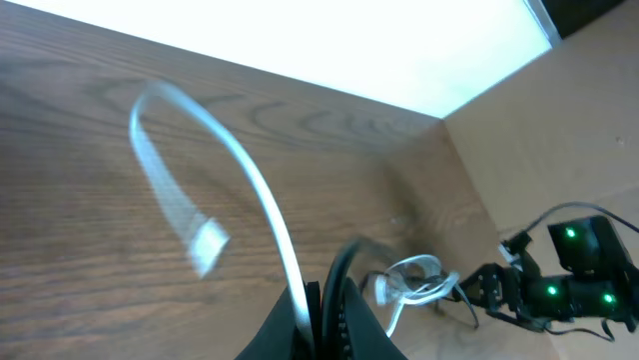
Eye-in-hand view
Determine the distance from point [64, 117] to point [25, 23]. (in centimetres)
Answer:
roughly 11.4 centimetres
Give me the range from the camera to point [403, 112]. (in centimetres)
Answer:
roughly 90.7 centimetres
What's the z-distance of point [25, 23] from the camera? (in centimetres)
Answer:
roughly 33.6 centimetres
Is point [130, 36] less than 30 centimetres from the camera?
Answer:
no
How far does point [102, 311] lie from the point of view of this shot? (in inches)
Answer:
roughly 10.8 inches
